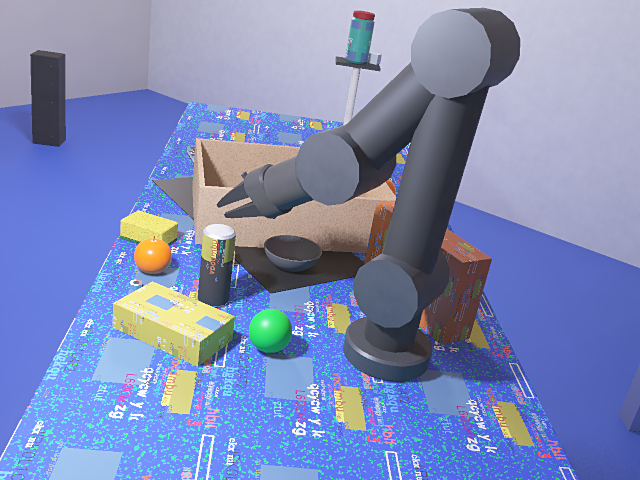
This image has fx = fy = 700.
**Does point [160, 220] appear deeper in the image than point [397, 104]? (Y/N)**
Y.

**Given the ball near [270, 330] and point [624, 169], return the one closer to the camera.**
ball near [270, 330]

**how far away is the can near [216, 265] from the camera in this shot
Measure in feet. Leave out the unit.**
3.7

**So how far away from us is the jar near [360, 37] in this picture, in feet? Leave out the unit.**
5.9

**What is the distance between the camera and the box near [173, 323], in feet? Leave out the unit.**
3.4

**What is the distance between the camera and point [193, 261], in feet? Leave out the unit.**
4.3

